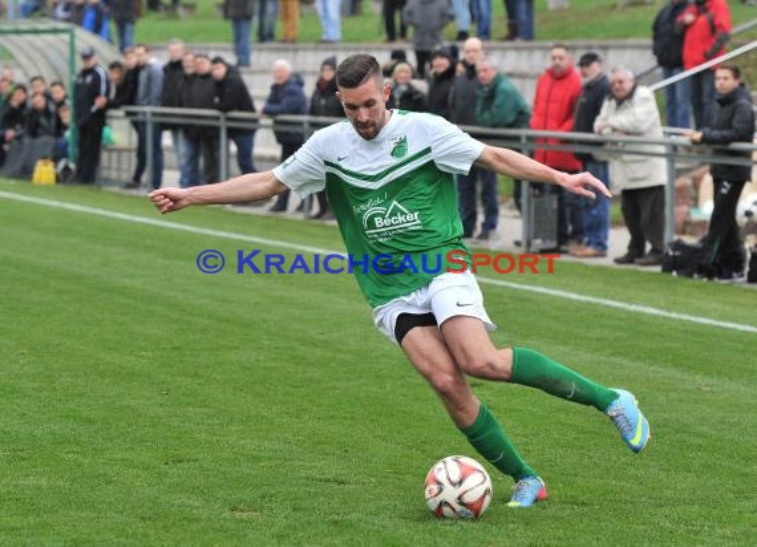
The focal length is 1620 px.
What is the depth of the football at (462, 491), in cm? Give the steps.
Edge pixels: (424, 487), (492, 487)
Physical span ≈ 30.5 cm
Apparent span = 492 - 424 = 68 px
Distance from the camera = focal length * physical span / apparent span = 1620 * 30.5 / 68 = 726.6 cm
